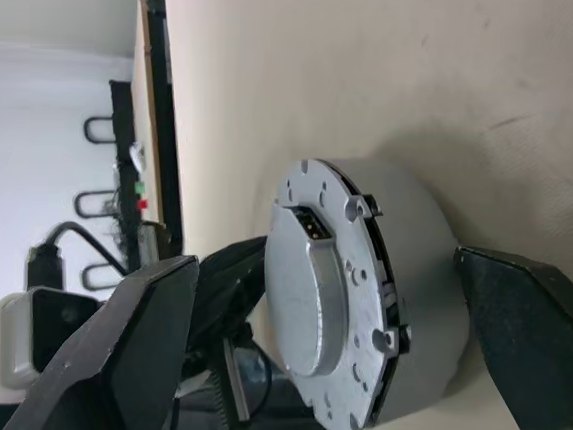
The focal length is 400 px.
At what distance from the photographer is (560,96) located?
3.52 inches

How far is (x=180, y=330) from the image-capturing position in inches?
3.37

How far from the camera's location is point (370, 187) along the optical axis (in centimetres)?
11.0

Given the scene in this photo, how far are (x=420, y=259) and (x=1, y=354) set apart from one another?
0.511 feet

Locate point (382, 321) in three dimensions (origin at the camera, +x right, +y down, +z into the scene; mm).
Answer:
(23, 25, 93)

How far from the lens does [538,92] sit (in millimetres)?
93

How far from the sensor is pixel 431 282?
98 millimetres

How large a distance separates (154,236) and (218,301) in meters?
0.051

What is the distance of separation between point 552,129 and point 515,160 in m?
0.011

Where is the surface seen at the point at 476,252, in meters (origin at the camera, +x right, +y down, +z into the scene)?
(0.043, 0.008, 0.088)

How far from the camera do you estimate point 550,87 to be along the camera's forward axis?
0.298 ft

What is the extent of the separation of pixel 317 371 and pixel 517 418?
0.055 meters

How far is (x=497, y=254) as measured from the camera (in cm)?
8.5

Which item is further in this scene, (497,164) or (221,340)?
(221,340)

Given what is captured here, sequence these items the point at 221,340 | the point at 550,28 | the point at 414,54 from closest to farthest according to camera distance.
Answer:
the point at 550,28
the point at 414,54
the point at 221,340

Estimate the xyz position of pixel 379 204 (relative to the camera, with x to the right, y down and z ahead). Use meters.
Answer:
(0.025, -0.003, 0.105)

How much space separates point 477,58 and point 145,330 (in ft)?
0.353

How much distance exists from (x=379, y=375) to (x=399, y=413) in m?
0.020

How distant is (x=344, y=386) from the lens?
112 millimetres

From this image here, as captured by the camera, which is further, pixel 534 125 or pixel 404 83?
pixel 404 83

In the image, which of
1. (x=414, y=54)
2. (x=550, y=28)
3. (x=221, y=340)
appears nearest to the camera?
(x=550, y=28)

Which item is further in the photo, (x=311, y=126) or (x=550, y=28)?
(x=311, y=126)

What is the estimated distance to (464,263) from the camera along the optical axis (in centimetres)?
9.0
